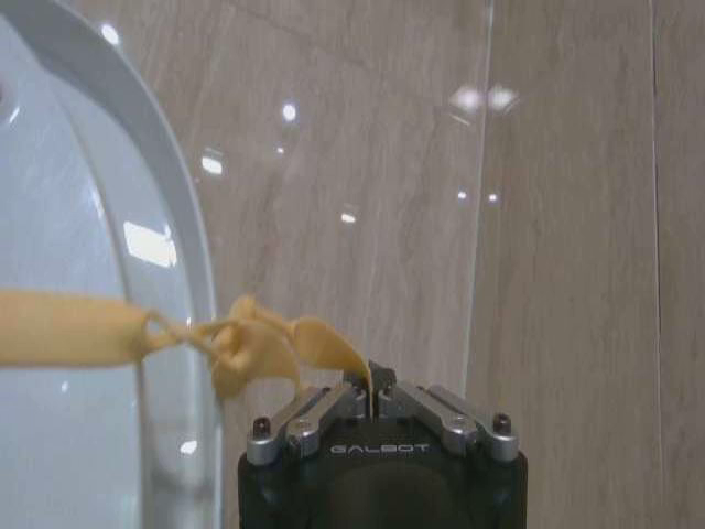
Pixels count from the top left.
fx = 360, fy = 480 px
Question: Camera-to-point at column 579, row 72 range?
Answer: Close to 42.8 cm.

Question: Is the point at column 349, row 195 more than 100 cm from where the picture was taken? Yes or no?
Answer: No

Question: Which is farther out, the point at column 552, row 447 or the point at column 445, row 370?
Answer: The point at column 445, row 370 sits farther back.

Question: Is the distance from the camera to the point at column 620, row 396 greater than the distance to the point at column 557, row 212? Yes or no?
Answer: No

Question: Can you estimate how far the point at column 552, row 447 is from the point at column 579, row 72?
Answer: ~33.1 cm

